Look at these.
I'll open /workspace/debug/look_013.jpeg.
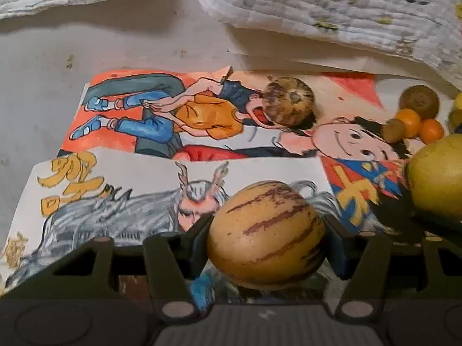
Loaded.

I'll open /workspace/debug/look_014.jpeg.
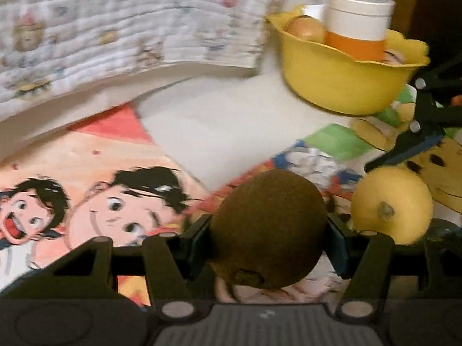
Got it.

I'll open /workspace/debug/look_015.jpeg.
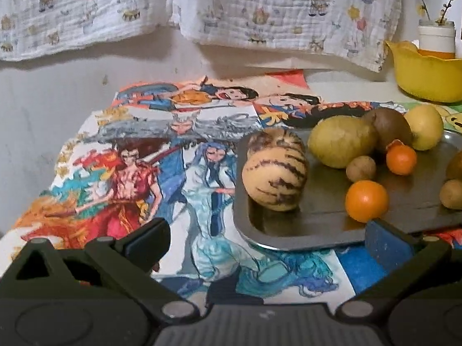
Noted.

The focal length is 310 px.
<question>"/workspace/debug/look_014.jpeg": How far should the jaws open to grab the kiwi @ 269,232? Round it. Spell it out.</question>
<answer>Five centimetres</answer>
